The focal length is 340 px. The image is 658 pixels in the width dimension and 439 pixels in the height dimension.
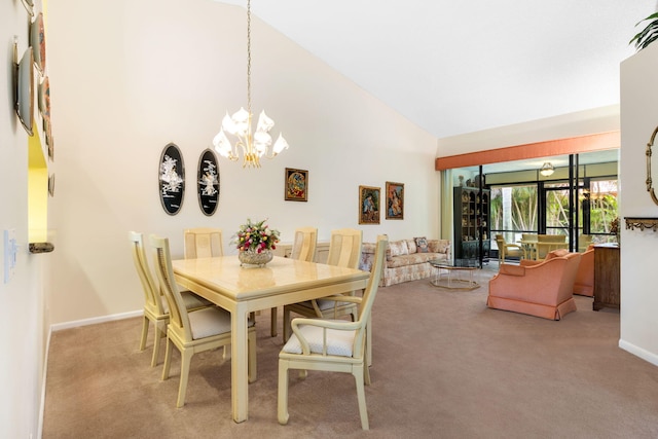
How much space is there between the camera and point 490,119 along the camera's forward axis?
660 centimetres

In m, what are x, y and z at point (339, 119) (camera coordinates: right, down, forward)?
(0.19, -1.80, 6.11)

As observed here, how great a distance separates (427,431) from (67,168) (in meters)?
4.18

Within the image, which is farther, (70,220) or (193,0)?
(193,0)

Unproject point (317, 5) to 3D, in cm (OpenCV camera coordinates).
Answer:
(-16, -285, 450)

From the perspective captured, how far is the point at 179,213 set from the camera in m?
4.36

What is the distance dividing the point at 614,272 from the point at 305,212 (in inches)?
168

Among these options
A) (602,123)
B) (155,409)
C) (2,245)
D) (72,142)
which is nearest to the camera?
(2,245)

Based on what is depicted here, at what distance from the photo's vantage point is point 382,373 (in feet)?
8.55

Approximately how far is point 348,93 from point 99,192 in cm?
430

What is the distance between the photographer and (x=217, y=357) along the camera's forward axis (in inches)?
114

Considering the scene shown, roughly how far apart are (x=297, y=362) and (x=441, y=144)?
7.05 m

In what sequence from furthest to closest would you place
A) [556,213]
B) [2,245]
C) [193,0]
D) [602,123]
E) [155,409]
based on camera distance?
[556,213] → [602,123] → [193,0] → [155,409] → [2,245]

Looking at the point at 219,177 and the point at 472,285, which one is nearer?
the point at 219,177

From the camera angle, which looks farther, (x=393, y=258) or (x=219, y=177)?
(x=393, y=258)

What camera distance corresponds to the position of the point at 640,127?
2.95 metres

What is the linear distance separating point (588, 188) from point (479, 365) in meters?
6.17

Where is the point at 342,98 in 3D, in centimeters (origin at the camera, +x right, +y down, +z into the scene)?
(25, -220, 613)

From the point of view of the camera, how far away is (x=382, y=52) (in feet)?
17.1

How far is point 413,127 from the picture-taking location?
746 cm

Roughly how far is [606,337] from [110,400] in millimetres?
4371

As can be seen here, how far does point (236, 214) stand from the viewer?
4848mm

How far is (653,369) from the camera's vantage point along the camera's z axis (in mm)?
2682
